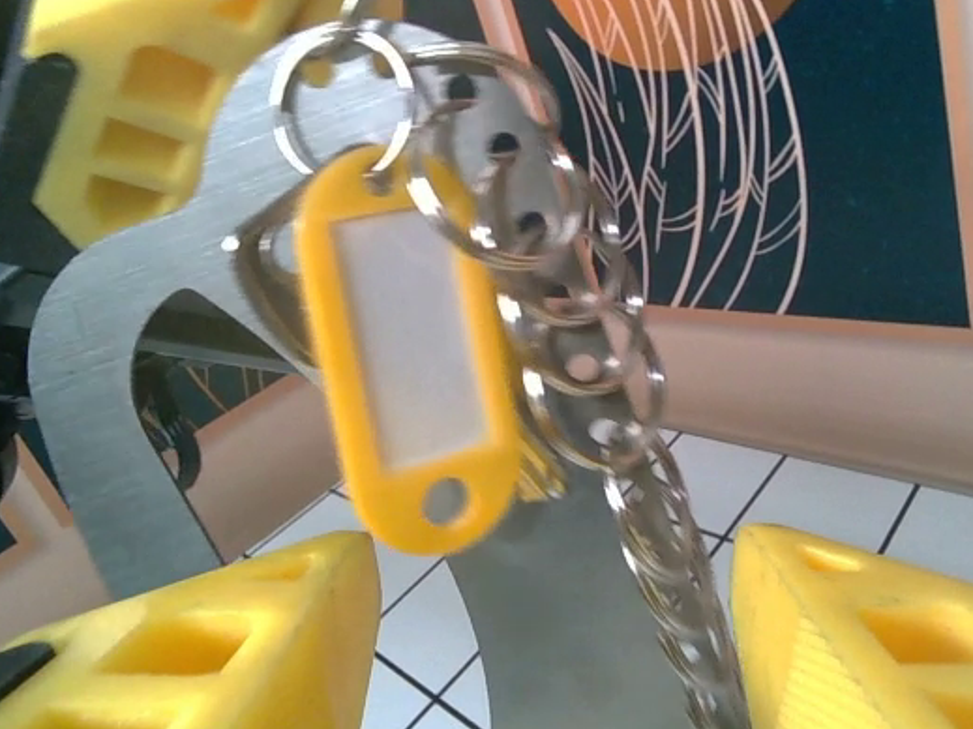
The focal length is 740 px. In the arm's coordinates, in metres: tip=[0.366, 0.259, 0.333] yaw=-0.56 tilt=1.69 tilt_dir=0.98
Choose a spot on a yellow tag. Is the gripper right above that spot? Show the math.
Yellow tag: pixel (398, 334)
Spot straight below the gripper: (553, 567)
Offset right in the image: about -0.007 m
Offset up in the image: about 0.002 m
Image right, in the arm's axes = (cos(yaw), sin(yaw)) = (cos(-0.56), sin(-0.56)) = (0.847, -0.531)
Image up, in the arm's axes = (-sin(yaw), cos(yaw)) = (0.531, 0.847)
Move = offset right * image right + offset up * image up = -0.007 * (0.847, -0.531) + 0.002 * (0.531, 0.847) = (-0.005, 0.005) m
Target = tip + move = (0.366, 0.259) + (-0.005, 0.005) = (0.361, 0.264) m
Length of the move = sqrt((-0.005)^2 + 0.005^2) = 0.007 m
Lined up (within 0.02 m)? 0.007 < 0.02, so yes
